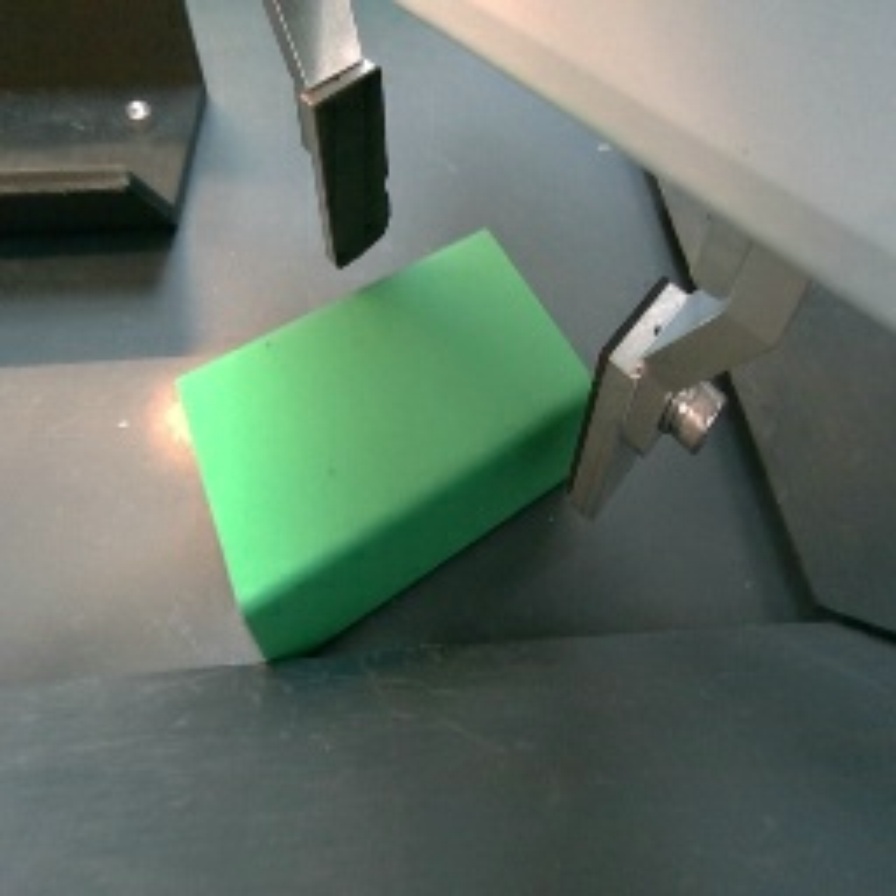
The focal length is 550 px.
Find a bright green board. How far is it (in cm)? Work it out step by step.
Pixel: (348, 453)
Edges: (219, 525), (572, 354)
Apparent span = √((572 - 219)² + (525 - 354)²) = 392 px
Physical span ≈ 9.8 cm
Distance from the camera = focal length · physical span / apparent span = 550 · 9.8 / 392 = 13.8 cm
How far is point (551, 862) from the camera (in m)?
0.085
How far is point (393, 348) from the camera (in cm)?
15.3
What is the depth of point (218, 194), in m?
0.237
